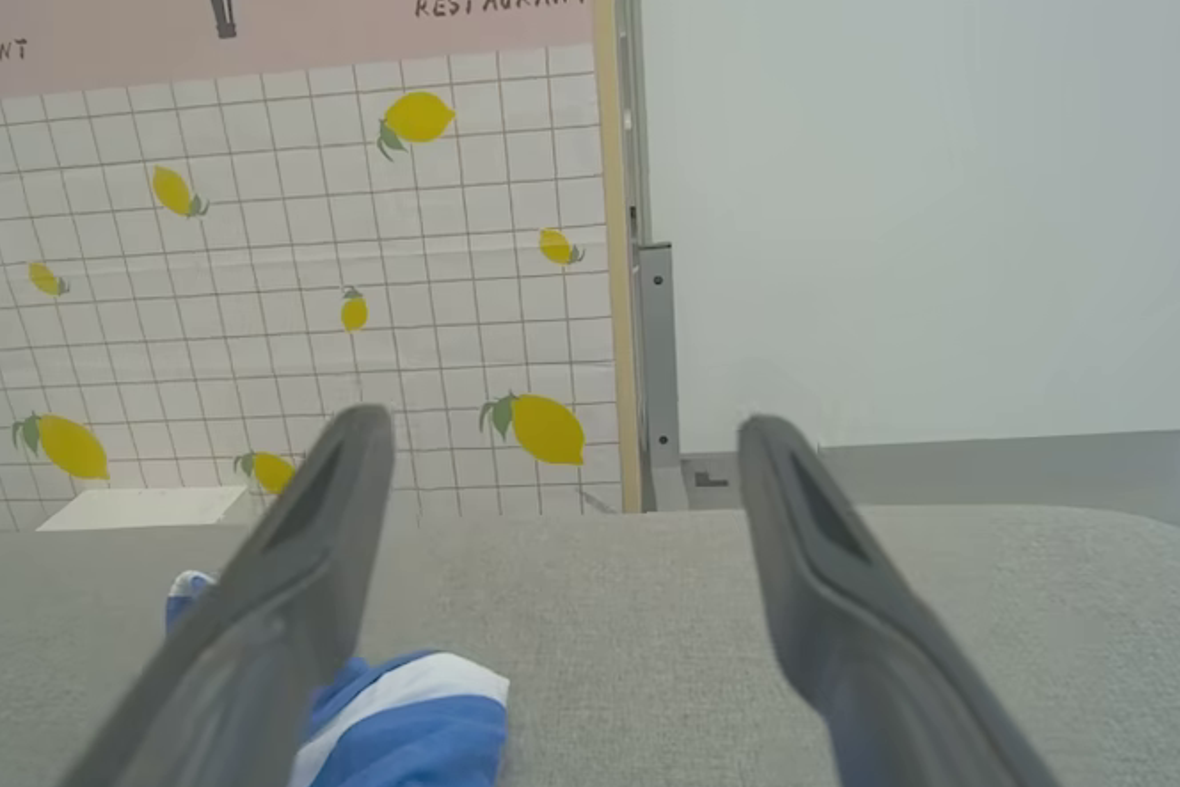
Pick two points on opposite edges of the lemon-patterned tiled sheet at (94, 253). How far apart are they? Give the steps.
True size ≈ 46.6 cm
Endpoints: (83, 92), (111, 483)
Size in pixels = √((111 - 83)² + (483 - 92)²) = 392 px
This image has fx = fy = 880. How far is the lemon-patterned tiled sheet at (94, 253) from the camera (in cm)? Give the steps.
Depth = focal length × true size / size in pixels = 880 × 46.6 / 392 = 104.6 cm
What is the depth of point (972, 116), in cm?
100.2
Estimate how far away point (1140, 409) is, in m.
1.094
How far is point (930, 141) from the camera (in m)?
1.015
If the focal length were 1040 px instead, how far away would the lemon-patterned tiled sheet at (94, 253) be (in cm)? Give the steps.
Depth = focal length × true size / size in pixels = 1040 × 46.6 / 392 = 123.6 cm
